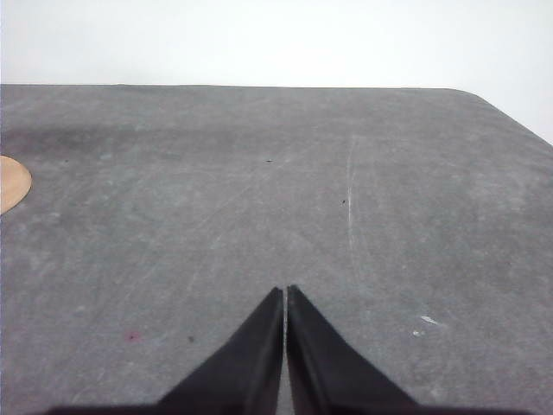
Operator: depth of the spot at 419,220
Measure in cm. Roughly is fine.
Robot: ~36 cm.
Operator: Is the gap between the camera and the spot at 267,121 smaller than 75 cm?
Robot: Yes.
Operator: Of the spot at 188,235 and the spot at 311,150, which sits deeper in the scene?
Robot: The spot at 311,150.
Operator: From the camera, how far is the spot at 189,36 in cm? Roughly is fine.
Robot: ~64 cm.
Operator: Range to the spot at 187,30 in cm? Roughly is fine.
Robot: ~63 cm.
